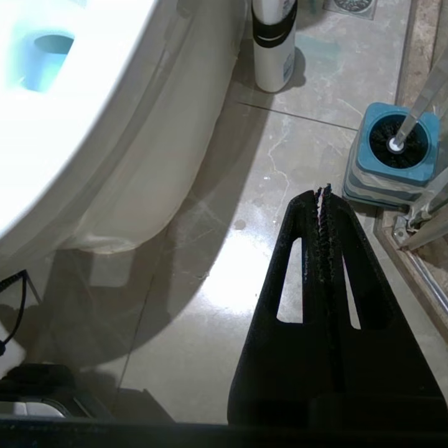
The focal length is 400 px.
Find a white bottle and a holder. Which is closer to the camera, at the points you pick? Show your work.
White bottle: pixel (273, 43), depth ~ 59.3 cm
Holder: pixel (394, 156), depth ~ 52.9 cm
Depths: 52.9 < 59.3
Closer to the camera: holder
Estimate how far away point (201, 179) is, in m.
0.684
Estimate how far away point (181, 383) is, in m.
0.610
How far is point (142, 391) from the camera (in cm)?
60.7
